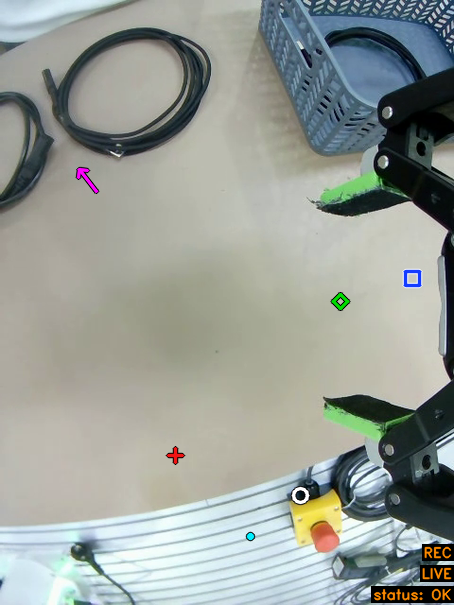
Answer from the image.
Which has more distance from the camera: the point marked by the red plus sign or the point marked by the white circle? point marked by the white circle
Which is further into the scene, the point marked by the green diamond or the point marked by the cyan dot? point marked by the cyan dot
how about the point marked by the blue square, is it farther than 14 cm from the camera Yes
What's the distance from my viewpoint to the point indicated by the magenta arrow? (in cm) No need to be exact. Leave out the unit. 30
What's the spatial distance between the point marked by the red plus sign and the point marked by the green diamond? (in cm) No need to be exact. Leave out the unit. 23
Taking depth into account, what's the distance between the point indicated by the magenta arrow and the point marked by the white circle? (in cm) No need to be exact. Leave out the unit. 53
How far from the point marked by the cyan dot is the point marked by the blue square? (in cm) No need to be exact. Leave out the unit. 47
